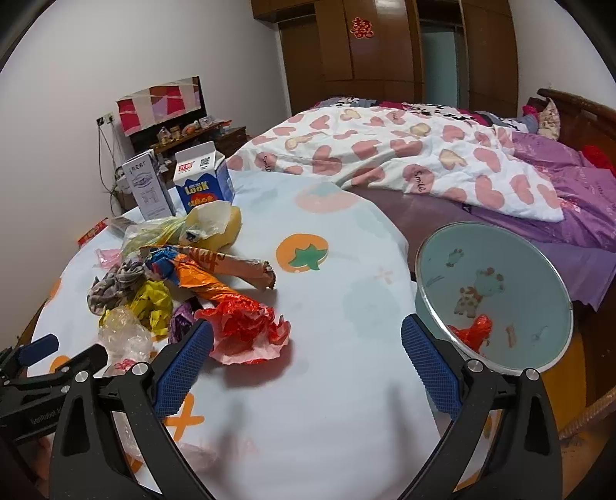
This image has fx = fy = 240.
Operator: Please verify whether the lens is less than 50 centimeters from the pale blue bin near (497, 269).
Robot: Yes.
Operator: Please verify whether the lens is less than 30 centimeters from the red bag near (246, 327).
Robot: Yes.
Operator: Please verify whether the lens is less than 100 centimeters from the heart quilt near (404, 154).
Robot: Yes.
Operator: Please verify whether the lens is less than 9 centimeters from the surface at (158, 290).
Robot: No.
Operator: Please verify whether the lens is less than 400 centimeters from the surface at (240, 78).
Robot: Yes.
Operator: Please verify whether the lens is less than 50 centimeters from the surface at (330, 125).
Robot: No.
